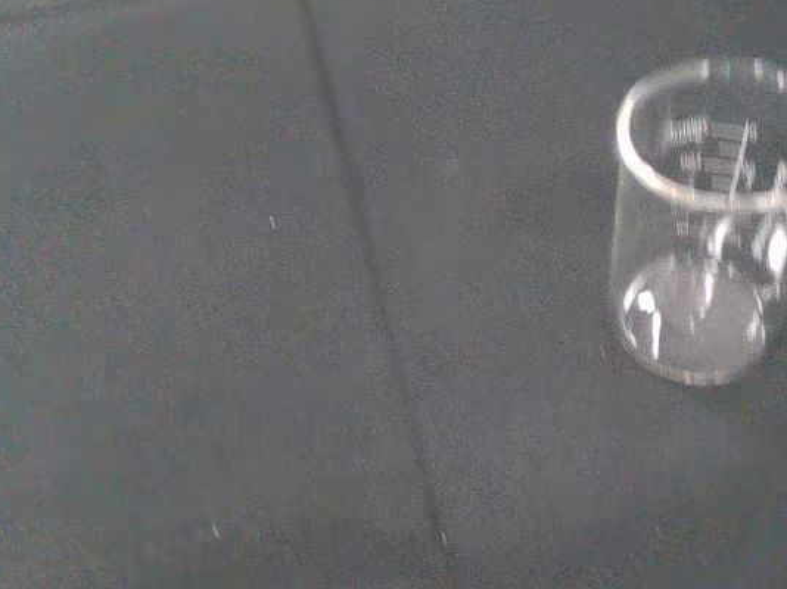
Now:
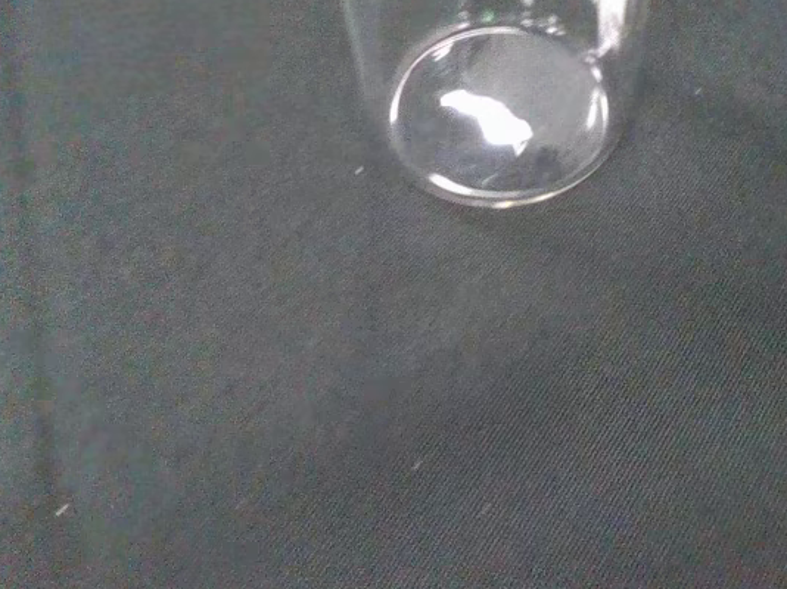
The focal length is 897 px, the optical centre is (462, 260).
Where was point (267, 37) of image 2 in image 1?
[532, 240]
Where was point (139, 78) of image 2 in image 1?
[451, 263]
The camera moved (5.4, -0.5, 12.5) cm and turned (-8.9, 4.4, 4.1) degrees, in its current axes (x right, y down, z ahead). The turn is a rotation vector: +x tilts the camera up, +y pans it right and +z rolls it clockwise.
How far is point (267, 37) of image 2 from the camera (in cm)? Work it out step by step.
In image 1: (532, 240)
Lens distortion: small
Without the rotation = (532, 240) rotated by (8.9, -4.4, -4.1) degrees = (457, 97)
Disparity in x = 457 - 267 = 190 px
Pixels from centre = 457 - 462 = -5 px
Depth = (focal length * move right - pixels from centre * move ahead) / disparity = (897 * 5.4 - (-5) * 12.5) / 190 = (4843.8 - (-62.5)) / 190 = 4906.3 / 190 = 25.8 cm
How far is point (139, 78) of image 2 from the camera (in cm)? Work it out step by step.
In image 1: (451, 263)
Lens distortion: small
Without the rotation = (451, 263) rotated by (8.9, -4.4, -4.1) degrees = (376, 126)
Disparity in x = 376 - 139 = 237 px
Pixels from centre = 376 - 462 = -86 px
Depth = (focal length * move right - pixels from centre * move ahead) / disparity = (897 * 5.4 - (-86) * 12.5) / 237 = (4843.8 - (-1075)) / 237 = 5918.8 / 237 = 25.0 cm
